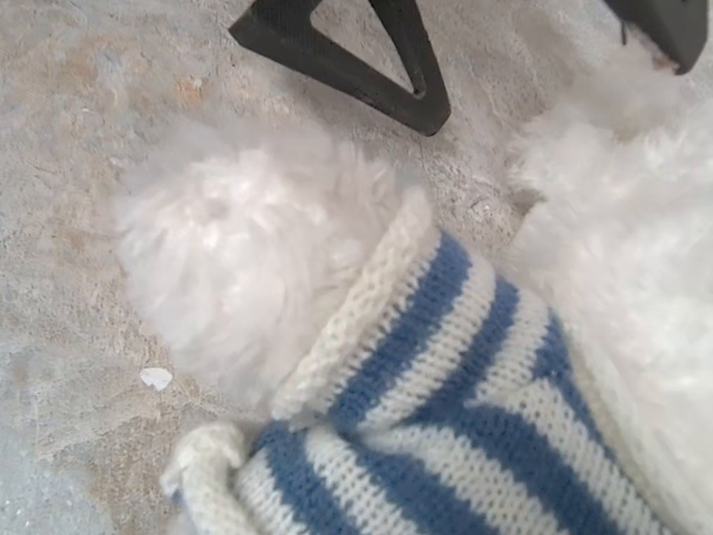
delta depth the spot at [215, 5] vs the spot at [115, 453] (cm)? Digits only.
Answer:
8.4
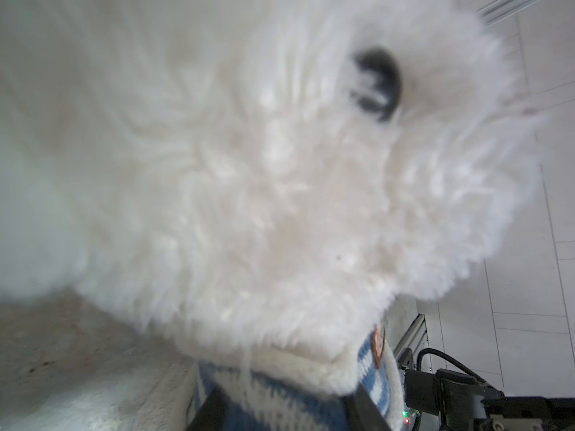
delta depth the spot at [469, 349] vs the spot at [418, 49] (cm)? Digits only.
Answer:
59.7
